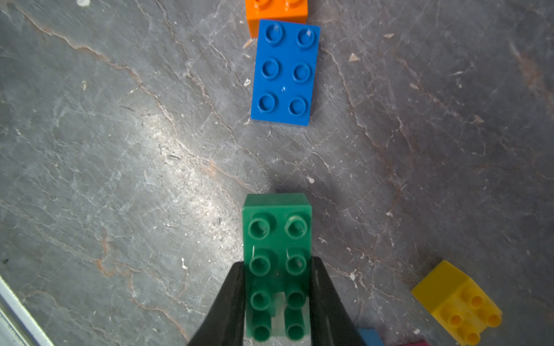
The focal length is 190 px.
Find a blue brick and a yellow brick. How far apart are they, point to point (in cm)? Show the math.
Blue brick: at (287, 41), depth: about 10.1 cm
Yellow brick: at (449, 294), depth: about 12.0 cm
Offset in the image plane: about 16.9 cm
Depth offset = 12.0 - 10.1 = 1.9 cm
Total distance = sqrt(offset in the image plane^2 + depth offset^2) = sqrt(16.9^2 + 1.9^2) = 17.0 cm
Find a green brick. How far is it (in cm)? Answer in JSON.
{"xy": [278, 214], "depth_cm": 8.6}
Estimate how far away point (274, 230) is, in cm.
8.6
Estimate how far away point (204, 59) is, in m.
0.120
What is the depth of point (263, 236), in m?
0.084
